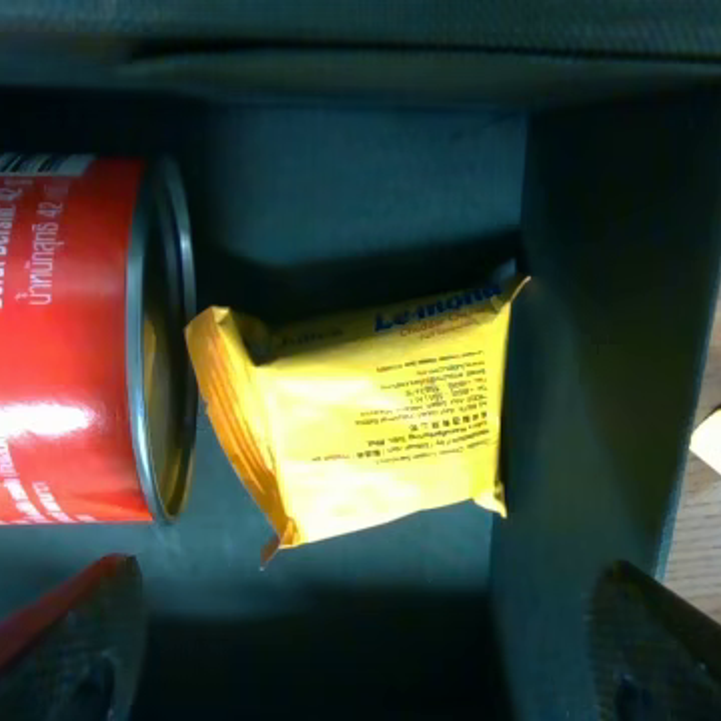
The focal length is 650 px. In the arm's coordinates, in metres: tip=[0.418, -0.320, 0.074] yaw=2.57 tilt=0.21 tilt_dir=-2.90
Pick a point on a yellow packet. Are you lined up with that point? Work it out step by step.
Yellow packet: pixel (353, 399)
Where the gripper would land: (323, 448)
Gap right in the picture ≈ 0.006 m
Gap up in the picture ≈ 0.011 m
Picture right, in the arm's axes = (cos(yaw), sin(yaw)) = (cos(2.57), sin(2.57)) = (-0.841, 0.541)
Picture up, in the arm's axes = (-sin(yaw), cos(yaw)) = (-0.541, -0.841)
Move = gap right · picture right + gap up · picture up = 0.006 · (-0.841, 0.541) + 0.011 · (-0.541, -0.841) = (-0.011, -0.006) m
Target = tip + move = (0.418, -0.320) + (-0.011, -0.006) = (0.407, -0.326) m
Distance to move = √((-0.011)² + (-0.006)²) = 0.013 m
Lined up (within 0.02 m)? 0.013 < 0.02, so yes
